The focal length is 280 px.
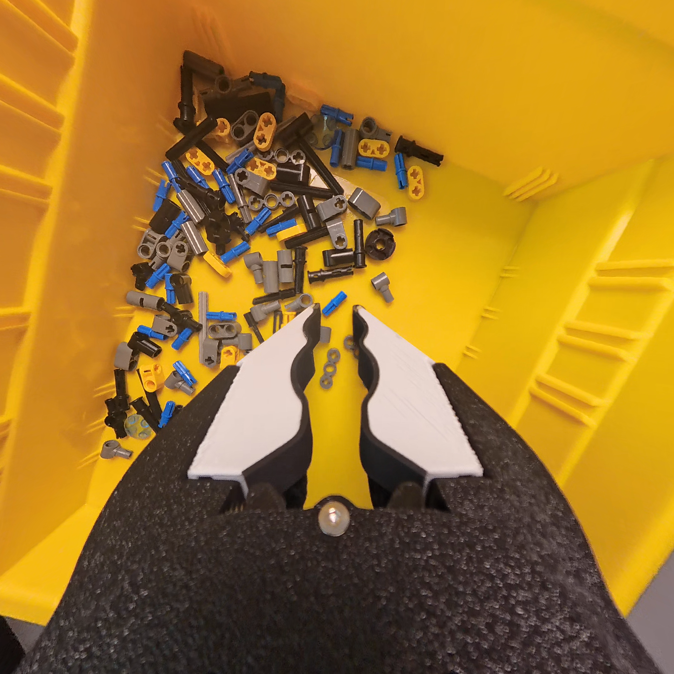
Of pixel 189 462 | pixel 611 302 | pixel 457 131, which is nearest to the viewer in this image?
pixel 189 462

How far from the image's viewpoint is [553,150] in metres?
0.112

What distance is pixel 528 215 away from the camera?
0.482 ft

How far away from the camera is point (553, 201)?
0.135 m

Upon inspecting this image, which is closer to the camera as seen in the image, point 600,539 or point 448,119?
point 600,539

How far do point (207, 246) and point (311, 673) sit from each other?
156mm

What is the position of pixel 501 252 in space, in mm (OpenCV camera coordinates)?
(87, -45, 150)

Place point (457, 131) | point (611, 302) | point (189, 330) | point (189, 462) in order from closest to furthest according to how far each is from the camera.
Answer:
point (189, 462)
point (611, 302)
point (457, 131)
point (189, 330)

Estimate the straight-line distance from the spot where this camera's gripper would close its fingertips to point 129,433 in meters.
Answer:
0.140

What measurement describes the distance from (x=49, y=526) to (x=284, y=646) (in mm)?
197

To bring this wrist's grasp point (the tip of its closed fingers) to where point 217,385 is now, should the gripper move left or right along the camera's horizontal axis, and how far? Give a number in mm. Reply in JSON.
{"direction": "left", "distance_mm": 36}

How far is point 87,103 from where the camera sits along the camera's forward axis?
97mm

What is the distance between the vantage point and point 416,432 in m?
0.072

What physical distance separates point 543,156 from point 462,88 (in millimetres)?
45

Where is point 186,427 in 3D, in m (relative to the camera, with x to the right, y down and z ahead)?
(-0.039, 0.023, 0.073)

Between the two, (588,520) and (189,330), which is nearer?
(588,520)

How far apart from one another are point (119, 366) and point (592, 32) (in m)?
0.220

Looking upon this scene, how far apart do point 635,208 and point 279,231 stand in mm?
141

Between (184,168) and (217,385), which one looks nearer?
(217,385)

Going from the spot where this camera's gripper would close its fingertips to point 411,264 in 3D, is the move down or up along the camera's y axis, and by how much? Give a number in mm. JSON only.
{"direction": "up", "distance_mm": 24}

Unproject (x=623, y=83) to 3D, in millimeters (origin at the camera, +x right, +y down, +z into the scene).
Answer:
(83, -73, 82)

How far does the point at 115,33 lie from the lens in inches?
3.83

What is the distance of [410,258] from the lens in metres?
0.150

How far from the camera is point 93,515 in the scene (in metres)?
0.172

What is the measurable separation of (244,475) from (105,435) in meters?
0.158

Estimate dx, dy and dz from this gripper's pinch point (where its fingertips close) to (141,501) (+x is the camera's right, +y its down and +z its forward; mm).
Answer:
(-40, 48, -95)

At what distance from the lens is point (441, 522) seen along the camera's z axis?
0.051 meters
